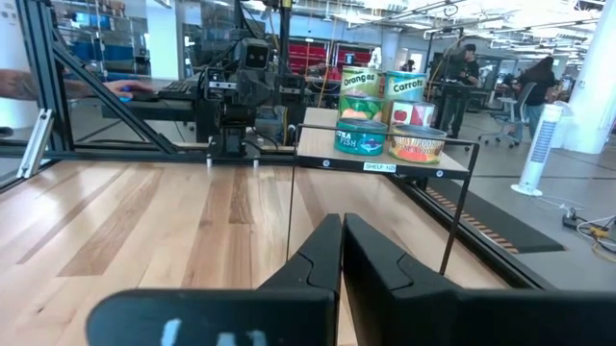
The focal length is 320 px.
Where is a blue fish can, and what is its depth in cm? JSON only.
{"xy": [405, 83], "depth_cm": 51.1}
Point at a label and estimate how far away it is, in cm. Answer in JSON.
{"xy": [375, 167], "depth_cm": 35.0}
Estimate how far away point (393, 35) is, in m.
3.72
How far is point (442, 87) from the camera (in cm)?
358.5
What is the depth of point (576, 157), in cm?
435.4
